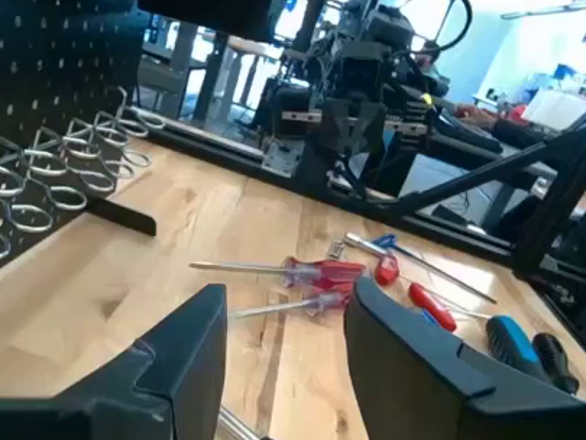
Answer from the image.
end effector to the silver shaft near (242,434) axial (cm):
12.9
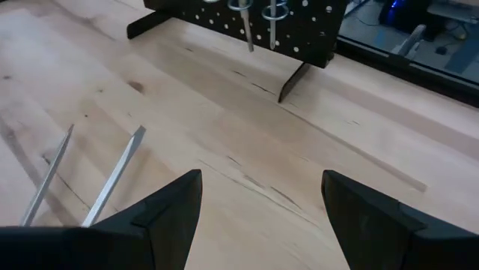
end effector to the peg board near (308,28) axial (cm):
18.5
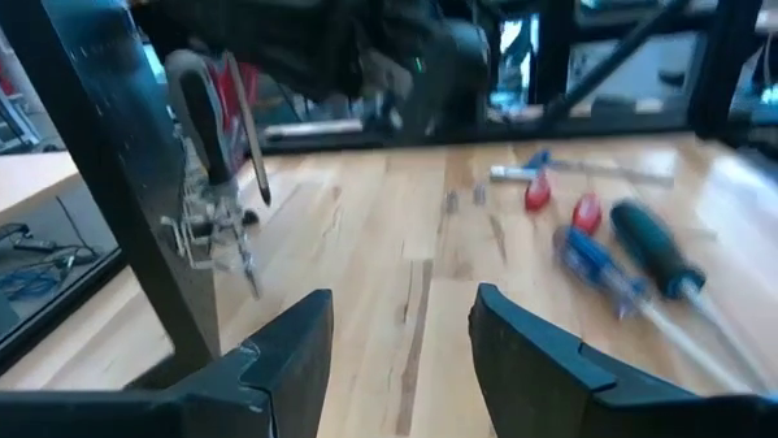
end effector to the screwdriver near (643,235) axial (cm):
24.6
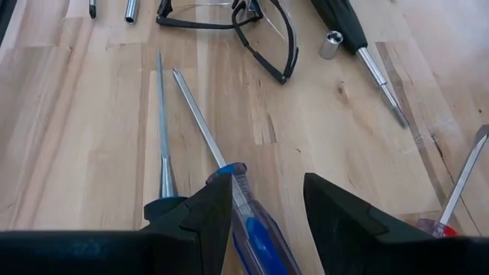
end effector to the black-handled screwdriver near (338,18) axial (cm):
16.3
